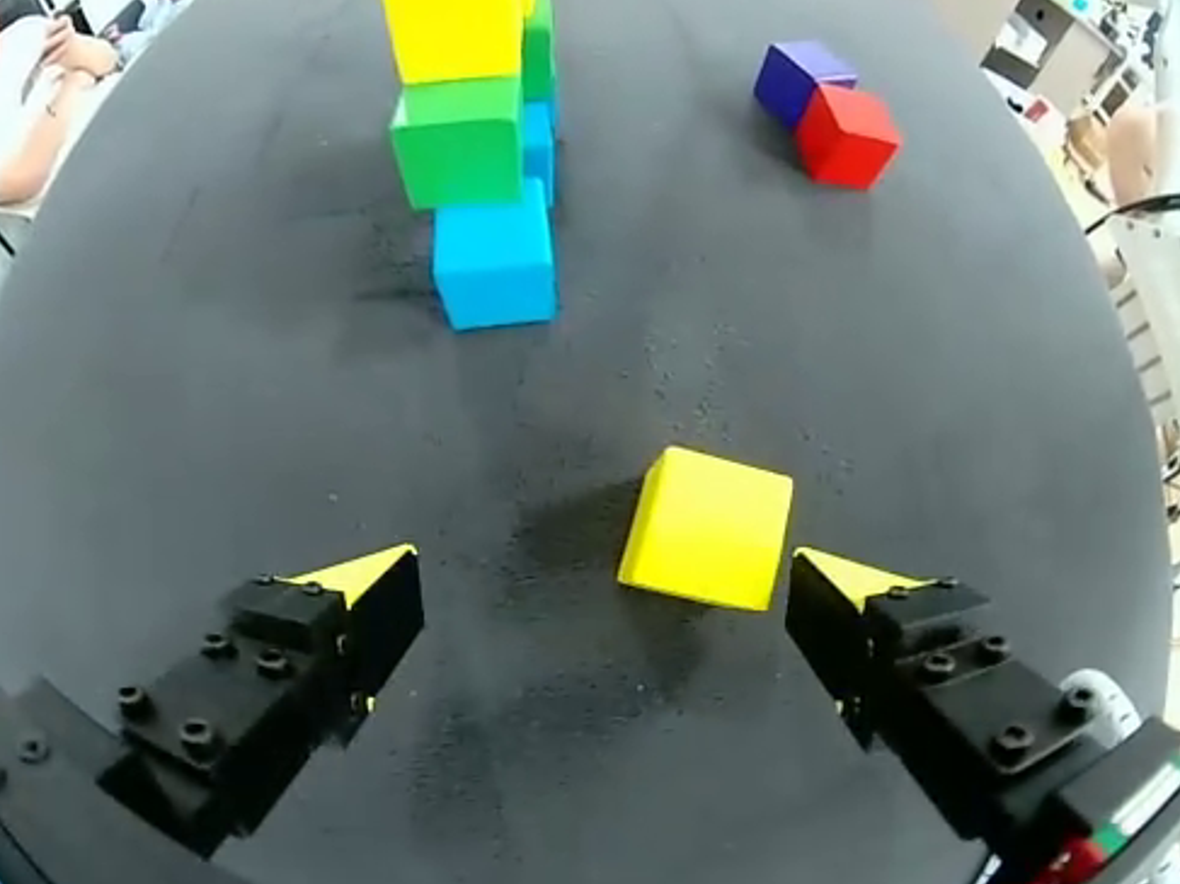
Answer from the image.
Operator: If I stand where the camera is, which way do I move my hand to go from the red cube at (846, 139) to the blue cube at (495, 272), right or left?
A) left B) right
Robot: A
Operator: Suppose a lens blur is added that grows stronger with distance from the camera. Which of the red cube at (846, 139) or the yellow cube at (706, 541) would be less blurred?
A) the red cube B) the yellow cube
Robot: B
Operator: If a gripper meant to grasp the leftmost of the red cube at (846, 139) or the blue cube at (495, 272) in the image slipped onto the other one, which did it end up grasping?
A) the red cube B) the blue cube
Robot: A
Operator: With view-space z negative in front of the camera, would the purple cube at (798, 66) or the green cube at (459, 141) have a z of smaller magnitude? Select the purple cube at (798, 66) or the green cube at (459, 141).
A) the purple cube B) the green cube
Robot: B
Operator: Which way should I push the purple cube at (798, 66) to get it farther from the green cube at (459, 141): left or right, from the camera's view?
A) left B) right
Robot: B
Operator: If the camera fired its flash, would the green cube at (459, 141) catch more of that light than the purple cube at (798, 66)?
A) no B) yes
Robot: B
